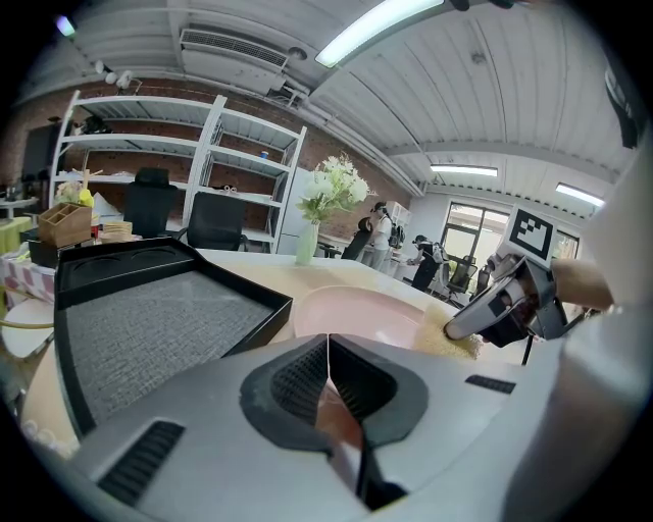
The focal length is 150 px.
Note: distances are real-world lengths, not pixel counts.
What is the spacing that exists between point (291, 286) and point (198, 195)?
144.5 centimetres

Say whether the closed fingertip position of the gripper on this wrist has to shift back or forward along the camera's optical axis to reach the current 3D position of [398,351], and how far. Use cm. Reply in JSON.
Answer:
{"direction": "back", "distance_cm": 4.1}

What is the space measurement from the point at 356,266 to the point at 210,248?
1.277 metres

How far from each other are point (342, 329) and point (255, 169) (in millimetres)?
2256

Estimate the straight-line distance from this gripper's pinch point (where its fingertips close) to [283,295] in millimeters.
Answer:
108

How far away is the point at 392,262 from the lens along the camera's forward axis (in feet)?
11.015

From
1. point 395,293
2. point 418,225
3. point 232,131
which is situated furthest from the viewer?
point 418,225

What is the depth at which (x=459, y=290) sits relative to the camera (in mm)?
2637

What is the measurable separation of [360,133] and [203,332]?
356.4cm

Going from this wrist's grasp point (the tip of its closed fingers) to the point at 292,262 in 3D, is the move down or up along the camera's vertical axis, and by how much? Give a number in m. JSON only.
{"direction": "up", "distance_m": 0.046}

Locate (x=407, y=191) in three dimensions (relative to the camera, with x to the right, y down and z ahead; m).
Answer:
(2.342, -1.985, 3.911)

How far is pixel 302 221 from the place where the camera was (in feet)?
6.328

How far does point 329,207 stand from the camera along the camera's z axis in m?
0.384

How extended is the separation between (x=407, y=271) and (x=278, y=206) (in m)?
3.618

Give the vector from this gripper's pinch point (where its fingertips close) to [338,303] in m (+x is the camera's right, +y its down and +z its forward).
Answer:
(0.013, 0.021, 0.149)

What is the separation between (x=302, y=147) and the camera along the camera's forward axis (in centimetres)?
212.5

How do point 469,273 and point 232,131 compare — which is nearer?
point 232,131

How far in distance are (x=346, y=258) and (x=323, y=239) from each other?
68.6 cm

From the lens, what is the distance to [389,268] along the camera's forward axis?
3.366 meters

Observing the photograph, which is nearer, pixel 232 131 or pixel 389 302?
pixel 389 302

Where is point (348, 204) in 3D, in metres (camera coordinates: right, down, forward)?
(0.059, -0.146, 0.386)

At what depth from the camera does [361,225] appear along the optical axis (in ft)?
6.060

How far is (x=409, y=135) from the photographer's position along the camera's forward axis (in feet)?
6.306

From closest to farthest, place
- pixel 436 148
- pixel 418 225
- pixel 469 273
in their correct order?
pixel 436 148 → pixel 469 273 → pixel 418 225

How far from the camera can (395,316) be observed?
0.260 meters

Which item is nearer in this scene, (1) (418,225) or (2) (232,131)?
(2) (232,131)

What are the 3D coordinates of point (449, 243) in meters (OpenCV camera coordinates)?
(3.257, -0.448, 3.425)
